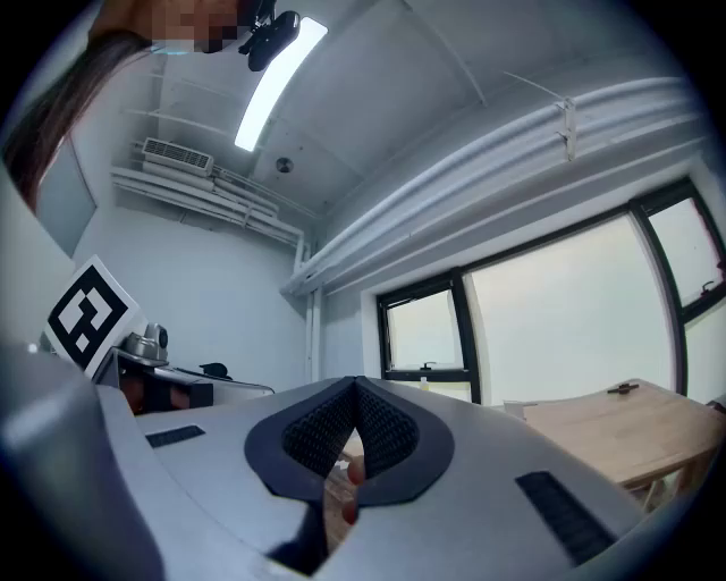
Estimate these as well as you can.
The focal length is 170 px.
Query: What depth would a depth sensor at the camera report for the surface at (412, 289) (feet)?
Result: 5.5 ft.
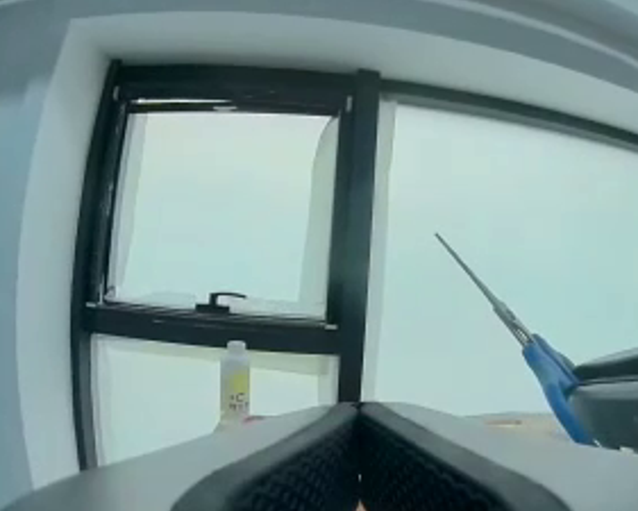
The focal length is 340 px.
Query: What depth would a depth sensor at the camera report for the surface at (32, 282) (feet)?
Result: 2.7 ft.
